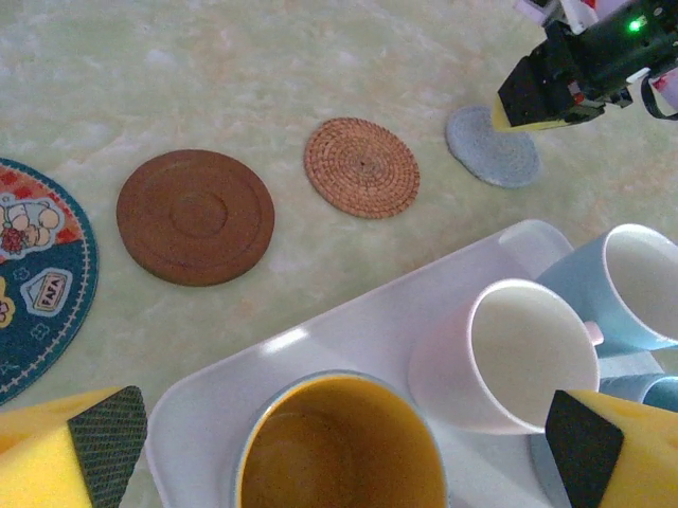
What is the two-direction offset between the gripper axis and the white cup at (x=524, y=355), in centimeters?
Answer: You'd move 11.5 cm right and 11.3 cm down.
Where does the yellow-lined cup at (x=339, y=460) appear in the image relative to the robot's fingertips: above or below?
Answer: In the image, the yellow-lined cup at (x=339, y=460) is below the robot's fingertips.
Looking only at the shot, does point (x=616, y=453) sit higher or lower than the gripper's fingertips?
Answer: In the shot, point (x=616, y=453) appears lower than the gripper's fingertips.
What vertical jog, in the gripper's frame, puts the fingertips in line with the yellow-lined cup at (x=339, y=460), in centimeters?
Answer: You'd move 16.4 cm down.
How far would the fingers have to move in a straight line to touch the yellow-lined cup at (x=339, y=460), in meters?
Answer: Approximately 0.188 m.
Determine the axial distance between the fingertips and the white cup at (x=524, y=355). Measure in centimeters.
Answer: 13.3 cm from the fingertips.
